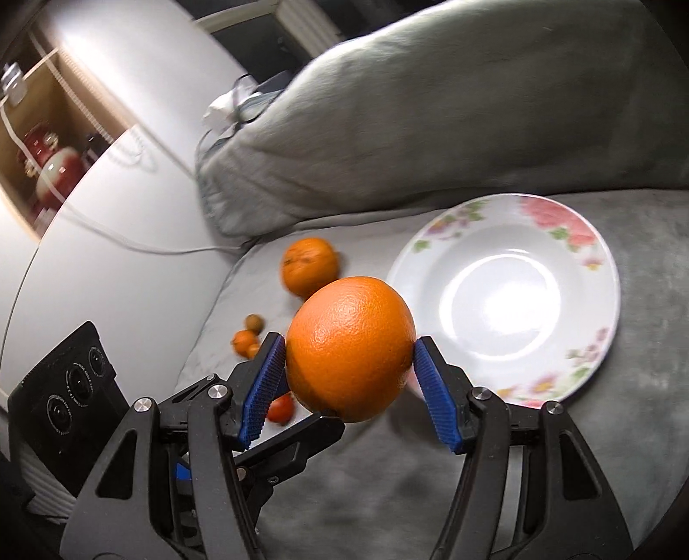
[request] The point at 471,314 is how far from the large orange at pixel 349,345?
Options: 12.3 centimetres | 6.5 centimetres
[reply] 12.3 centimetres
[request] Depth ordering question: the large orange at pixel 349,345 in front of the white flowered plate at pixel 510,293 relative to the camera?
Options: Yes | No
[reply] Yes
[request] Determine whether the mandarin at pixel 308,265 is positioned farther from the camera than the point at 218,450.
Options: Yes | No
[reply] Yes
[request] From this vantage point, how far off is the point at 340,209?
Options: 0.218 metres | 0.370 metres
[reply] 0.370 metres
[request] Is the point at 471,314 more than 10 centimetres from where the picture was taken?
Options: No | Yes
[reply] Yes
